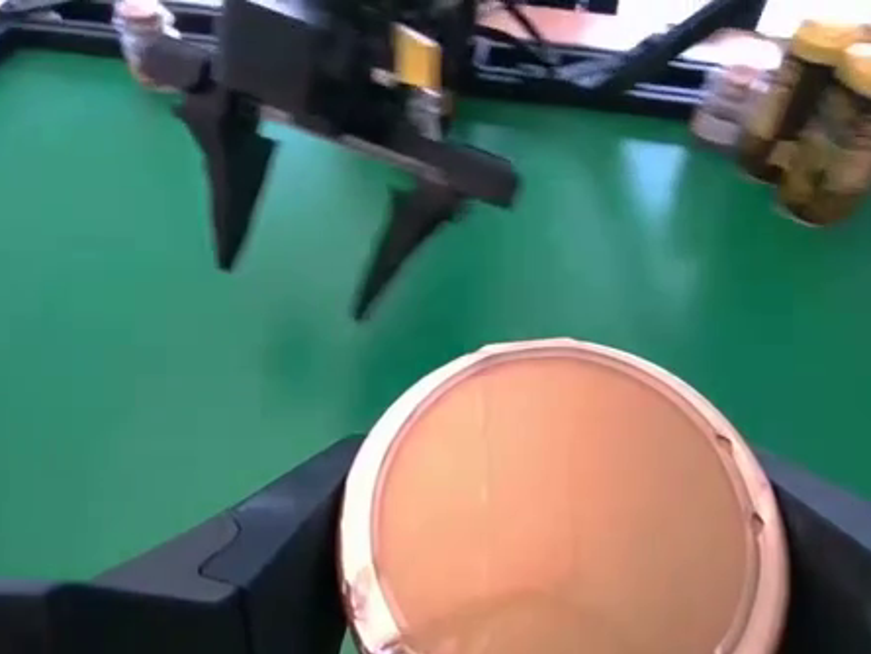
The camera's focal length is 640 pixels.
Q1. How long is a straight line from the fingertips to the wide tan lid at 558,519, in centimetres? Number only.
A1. 2.2

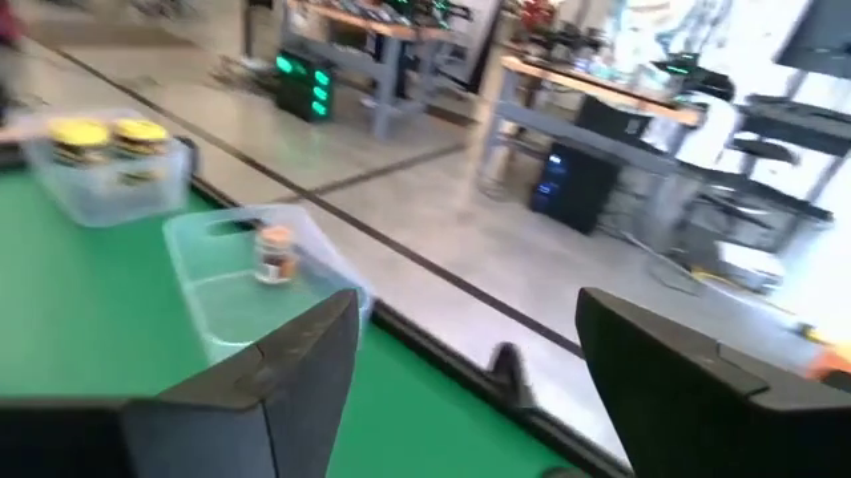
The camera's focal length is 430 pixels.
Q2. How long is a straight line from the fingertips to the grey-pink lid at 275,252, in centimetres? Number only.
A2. 39.6

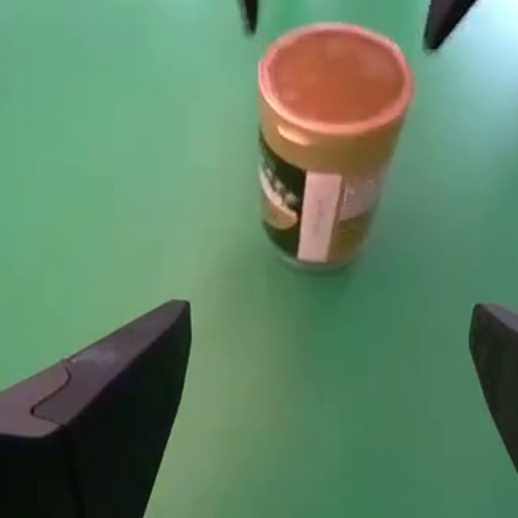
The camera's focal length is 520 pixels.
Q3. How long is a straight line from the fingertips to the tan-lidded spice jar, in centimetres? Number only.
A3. 9.7

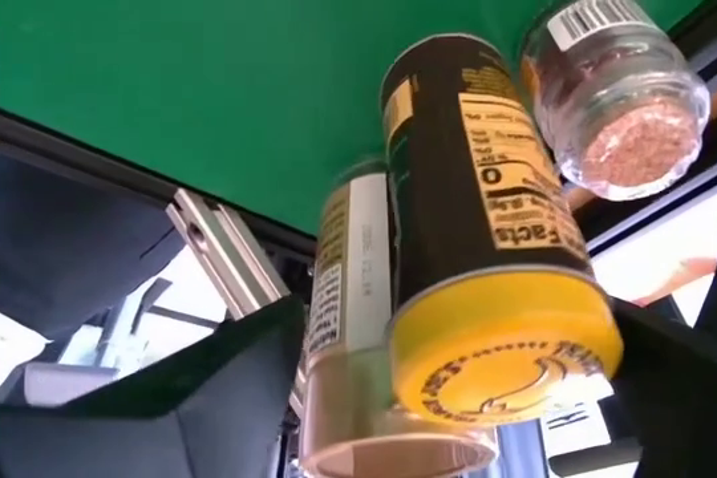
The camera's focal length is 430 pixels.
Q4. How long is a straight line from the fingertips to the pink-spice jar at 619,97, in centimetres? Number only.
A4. 6.8

